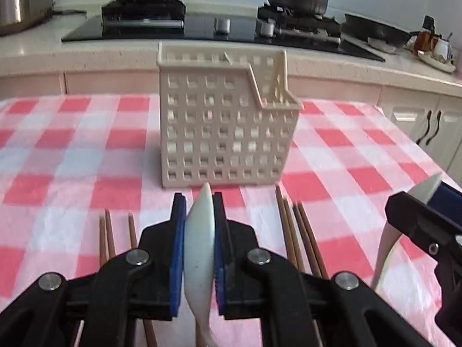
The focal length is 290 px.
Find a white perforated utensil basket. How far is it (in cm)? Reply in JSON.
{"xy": [228, 108], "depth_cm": 27.1}
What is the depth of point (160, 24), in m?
0.667
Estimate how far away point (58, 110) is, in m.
0.471
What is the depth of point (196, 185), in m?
0.319
